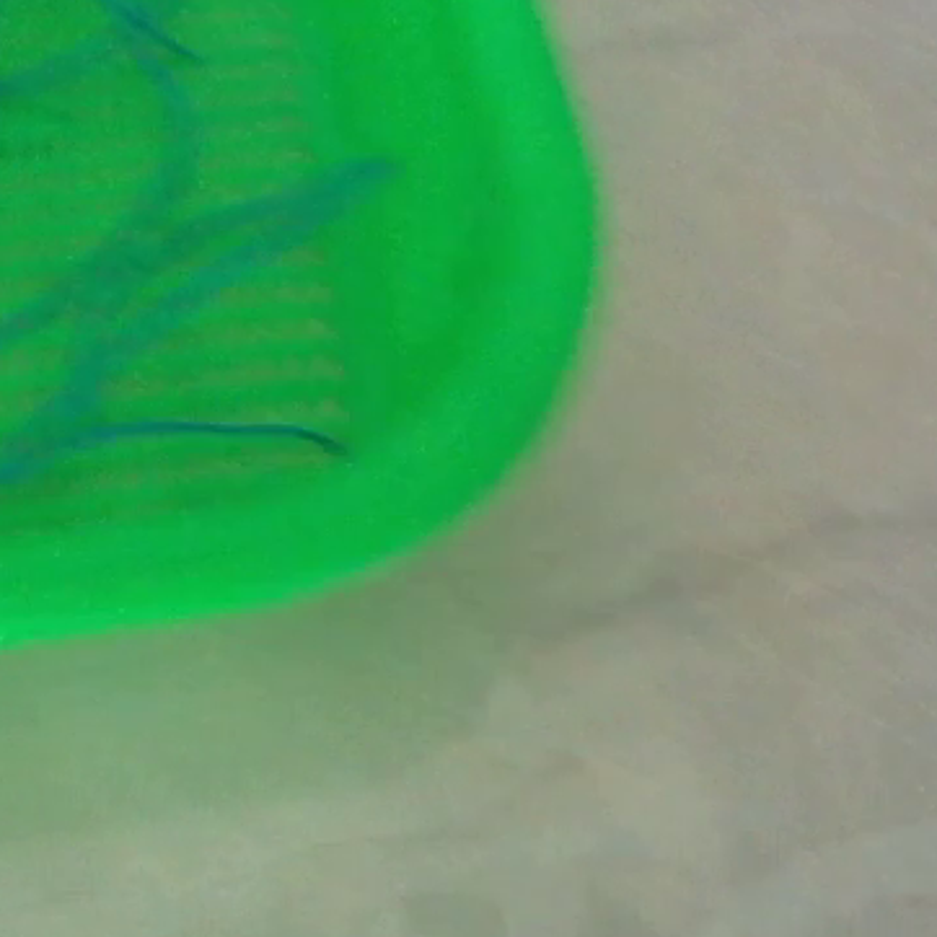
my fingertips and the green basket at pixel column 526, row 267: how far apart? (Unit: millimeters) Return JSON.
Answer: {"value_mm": 83}
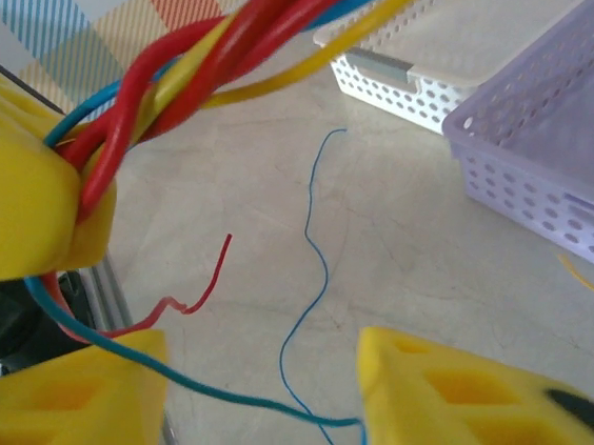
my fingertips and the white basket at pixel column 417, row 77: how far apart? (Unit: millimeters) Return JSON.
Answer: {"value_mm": 321}
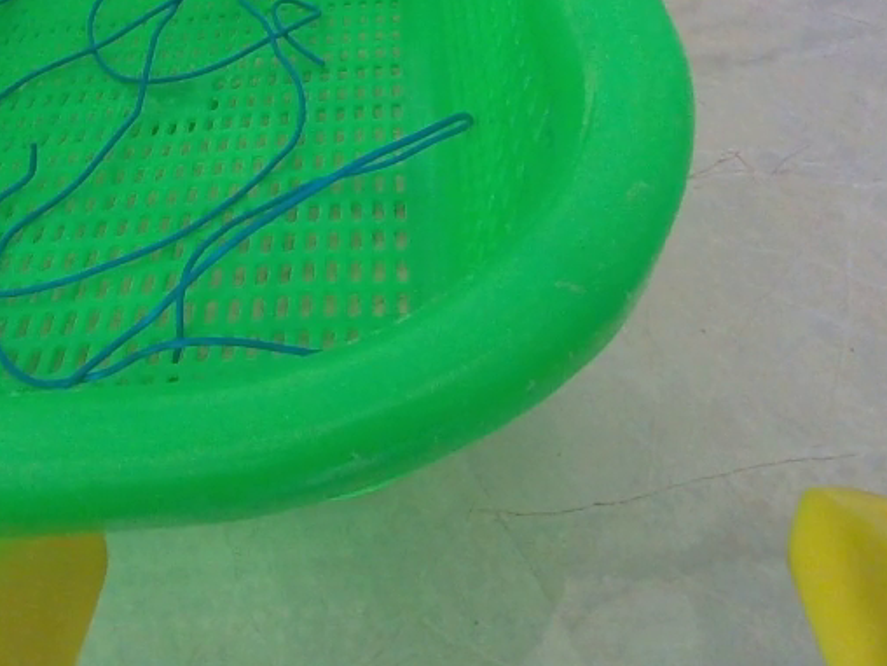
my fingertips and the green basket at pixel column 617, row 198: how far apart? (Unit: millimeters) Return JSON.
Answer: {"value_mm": 49}
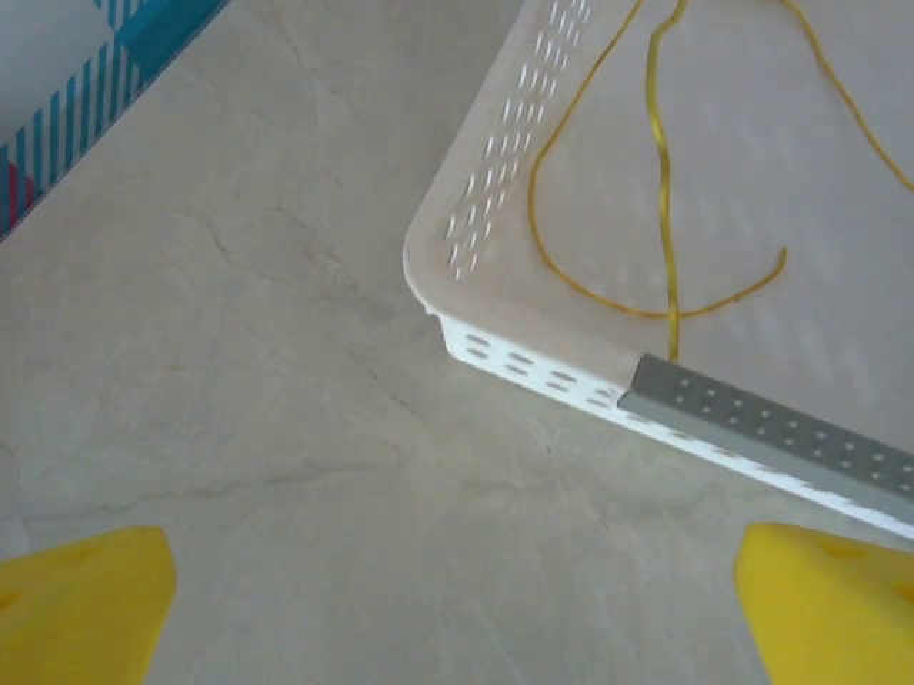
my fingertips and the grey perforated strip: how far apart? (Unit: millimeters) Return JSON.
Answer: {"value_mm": 82}
